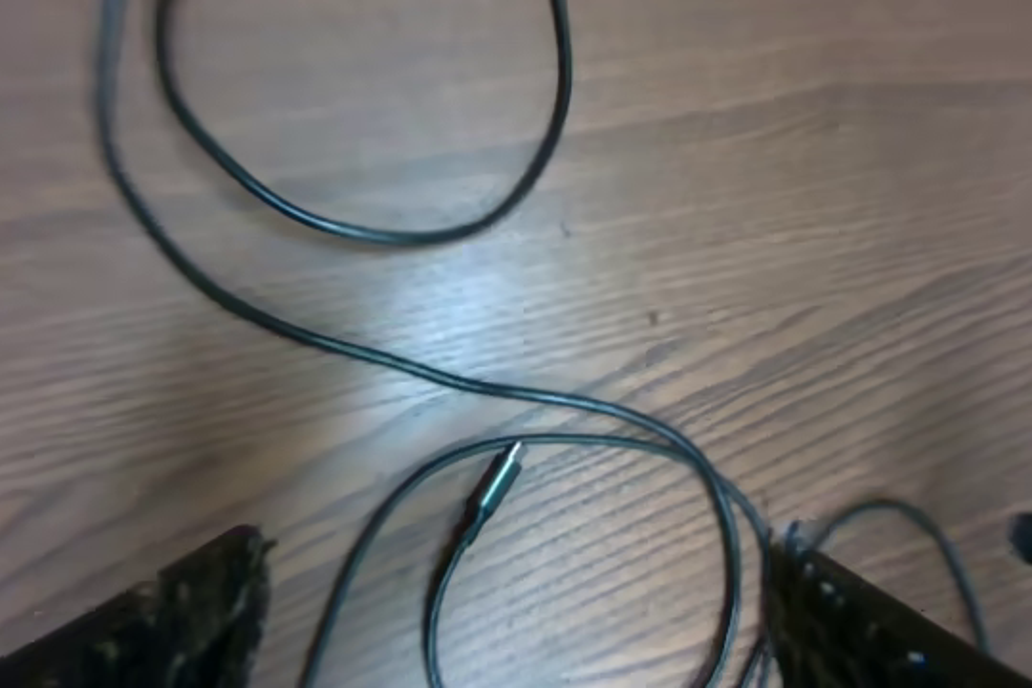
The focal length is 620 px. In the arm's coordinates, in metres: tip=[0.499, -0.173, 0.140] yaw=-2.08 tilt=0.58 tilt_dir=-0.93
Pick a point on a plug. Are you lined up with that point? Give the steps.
Plug: at (495, 478)
Going straight down, the gripper lands at: (422, 458)
Error right in the picture ~ 0.027 m
Error up in the picture ~ -0.008 m
Picture right, in the arm's axes = (cos(yaw), sin(yaw)) = (cos(-2.08), sin(-2.08)) = (-0.487, -0.873)
Picture up, in the arm's axes = (-sin(yaw), cos(yaw)) = (0.873, -0.487)
Move = error right * picture right + error up * picture up = 0.027 * (-0.487, -0.873) + (-0.008) * (0.873, -0.487) = (-0.020, -0.020) m
Goal = tip + move = (0.499, -0.173) + (-0.020, -0.020) = (0.479, -0.193) m
Length of the move = sqrt((-0.020)**2 + (-0.020)**2) = 0.028 m
Lined up (within 0.02 m)? 0.028 >= 0.02, so no
